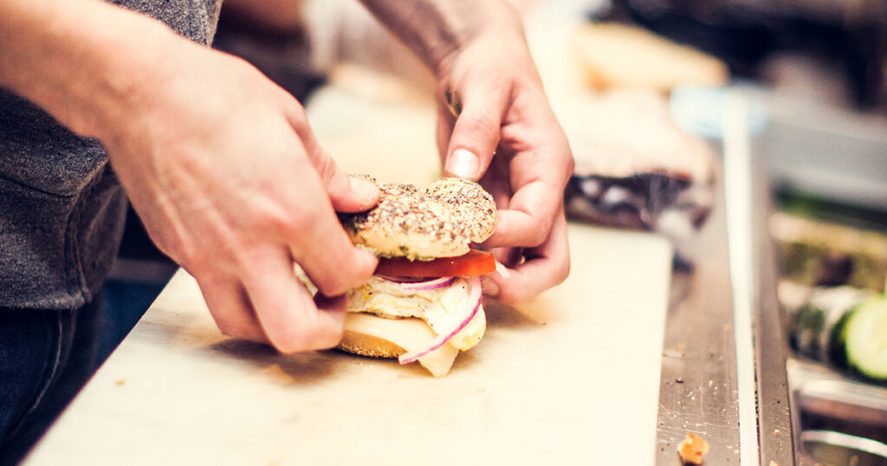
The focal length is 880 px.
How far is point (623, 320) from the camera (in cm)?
64.2
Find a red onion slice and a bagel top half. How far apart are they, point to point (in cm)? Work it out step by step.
Red onion slice: at (449, 334), depth ≈ 54.1 cm
Bagel top half: at (425, 220), depth ≈ 52.8 cm
Offset across the image ≈ 7.1 cm
Depth offset = 54.1 − 52.8 = 1.3 cm
Straight-line distance = √(offset across the image² + depth offset²) = √(7.1² + 1.3²) = 7.2 cm
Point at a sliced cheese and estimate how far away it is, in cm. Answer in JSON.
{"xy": [397, 339], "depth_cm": 54.7}
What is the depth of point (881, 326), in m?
0.71
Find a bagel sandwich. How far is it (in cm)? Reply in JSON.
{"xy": [421, 273], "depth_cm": 54.2}
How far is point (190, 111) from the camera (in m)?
0.44
